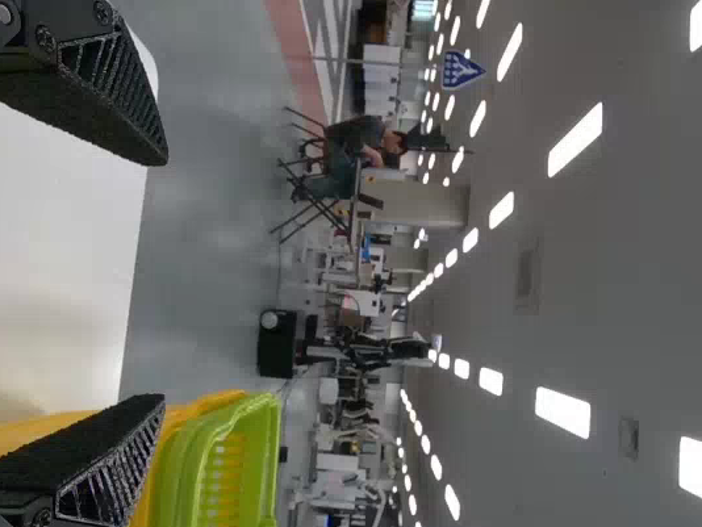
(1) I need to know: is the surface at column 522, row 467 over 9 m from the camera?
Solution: No
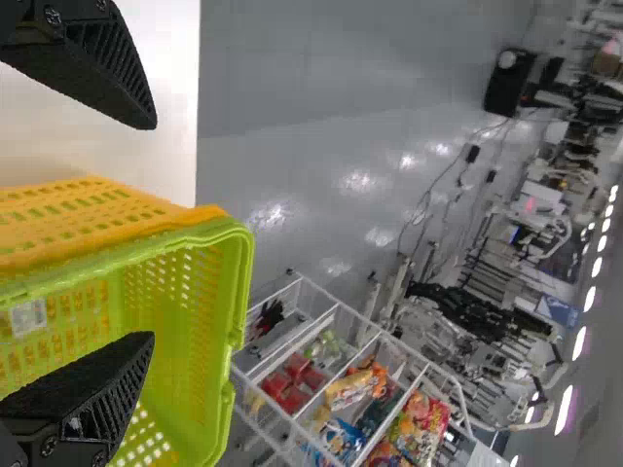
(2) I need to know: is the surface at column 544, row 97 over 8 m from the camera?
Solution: No
